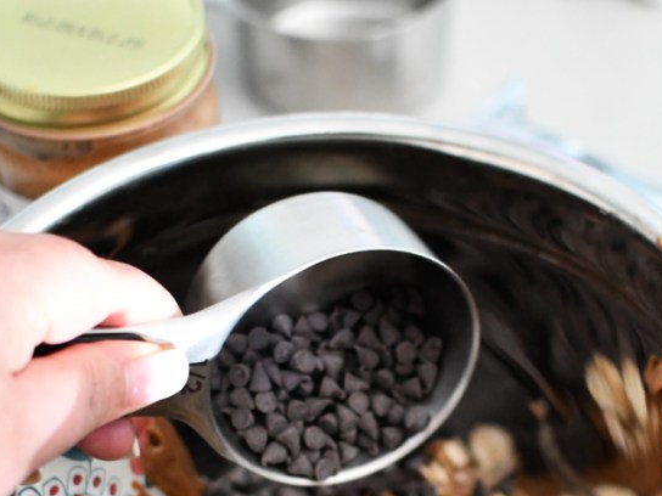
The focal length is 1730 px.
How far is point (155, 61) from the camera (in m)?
0.568
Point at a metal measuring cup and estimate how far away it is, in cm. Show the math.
Pixel: (303, 281)
Endpoints: (49, 349), (456, 277)
Apparent span = √((456 − 49)² + (349 − 277)²) = 413 px
Physical span ≈ 11.9 cm
Depth = focal length × physical span / apparent span = 1730 × 11.9 / 413 = 49.8 cm
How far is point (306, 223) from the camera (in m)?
0.491
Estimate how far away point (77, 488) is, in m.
0.486
